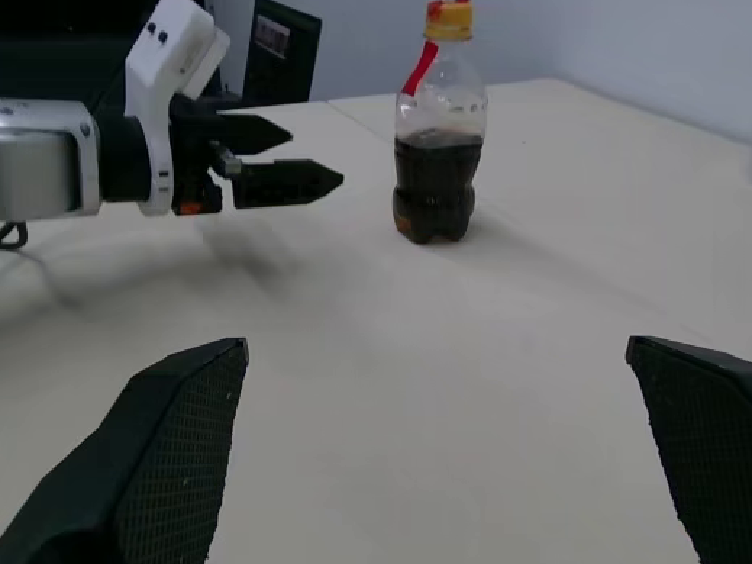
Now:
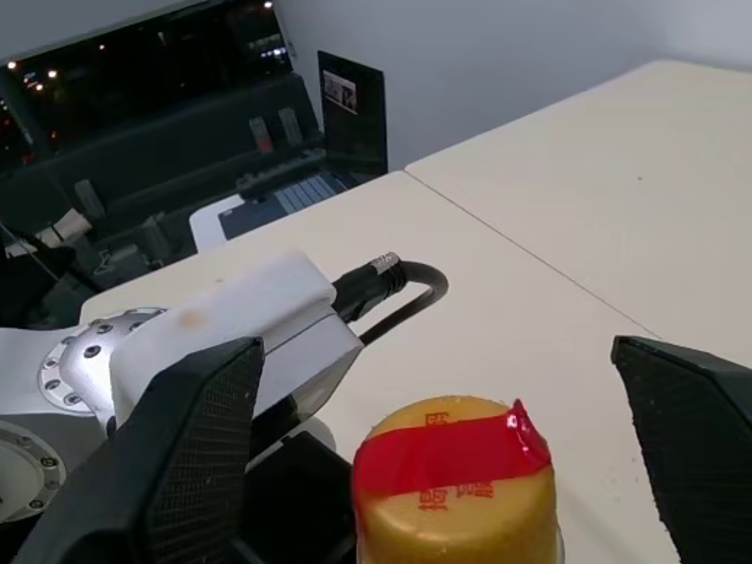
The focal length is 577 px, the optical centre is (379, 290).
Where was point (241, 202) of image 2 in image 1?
hidden
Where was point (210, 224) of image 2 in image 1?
hidden
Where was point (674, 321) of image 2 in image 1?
[548, 222]
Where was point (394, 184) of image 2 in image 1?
[314, 110]
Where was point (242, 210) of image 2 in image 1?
hidden
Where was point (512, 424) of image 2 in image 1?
moved
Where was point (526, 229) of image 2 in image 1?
hidden
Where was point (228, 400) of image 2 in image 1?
on the gripper
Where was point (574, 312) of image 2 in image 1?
hidden
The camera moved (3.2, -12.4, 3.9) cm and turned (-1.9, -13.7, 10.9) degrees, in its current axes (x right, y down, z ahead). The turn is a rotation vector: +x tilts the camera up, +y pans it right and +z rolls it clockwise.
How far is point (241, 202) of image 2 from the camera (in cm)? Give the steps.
In image 1: hidden, so can't triangulate
Estimated depth ≈ 96.9 cm
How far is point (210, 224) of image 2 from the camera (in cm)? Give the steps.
In image 1: hidden, so can't triangulate
Estimated depth ≈ 92.8 cm
